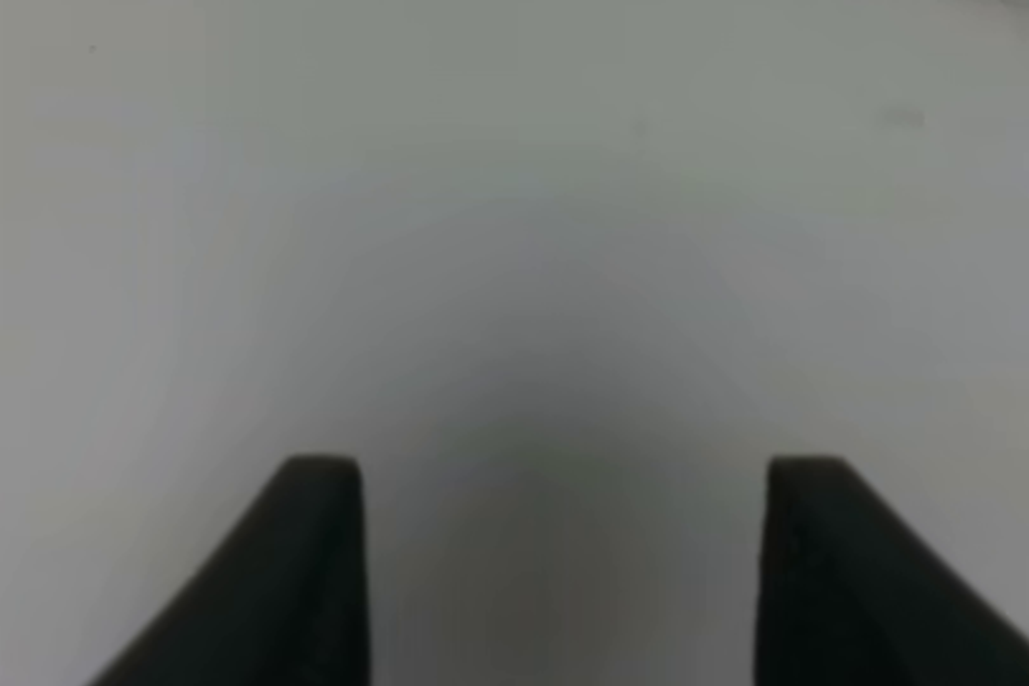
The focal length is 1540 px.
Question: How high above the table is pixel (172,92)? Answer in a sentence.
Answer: Its height is 0.0 cm.

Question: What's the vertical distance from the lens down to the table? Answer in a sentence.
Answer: The camera is at 34.5 cm.

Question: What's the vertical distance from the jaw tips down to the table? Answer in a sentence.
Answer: The tips are 22.4 cm up.

